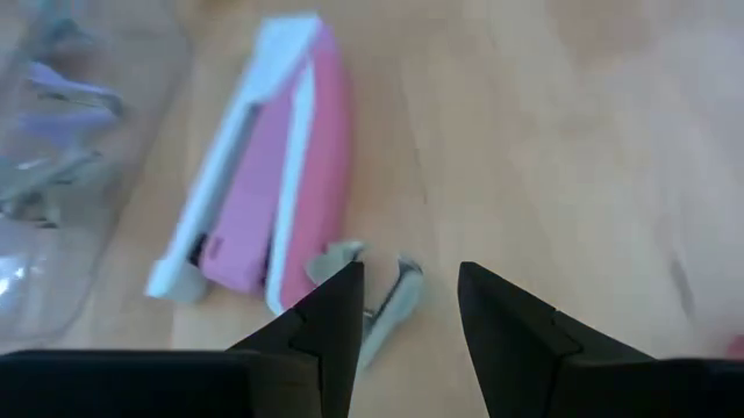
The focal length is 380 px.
1. What is the depth gap between the gripper fingertips and the small silvery stapler remover at (385, 298), along the approach direction only?
0.054 m.
2. Measure the sideways offset of the small silvery stapler remover at (385, 298) from the jaws.
Left 0.006 m.
3. Check the wrist cam and decide if the hand goes up or down to aim at the small silvery stapler remover at (385, 298).
Down.
